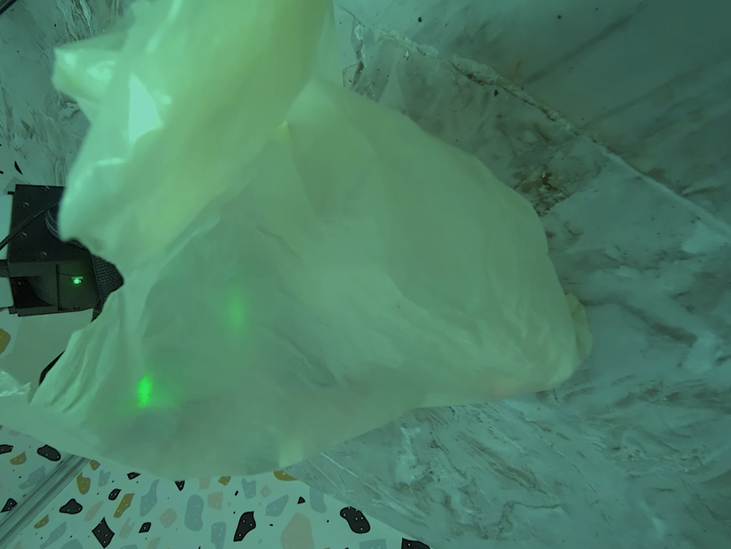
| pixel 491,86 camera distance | 239 mm. |
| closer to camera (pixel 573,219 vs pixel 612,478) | Pixel 573,219. |
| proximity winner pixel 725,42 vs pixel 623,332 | Pixel 725,42. |
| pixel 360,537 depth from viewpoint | 596 mm. |
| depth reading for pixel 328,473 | 578 mm. |
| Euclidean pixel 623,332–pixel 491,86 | 171 mm. |
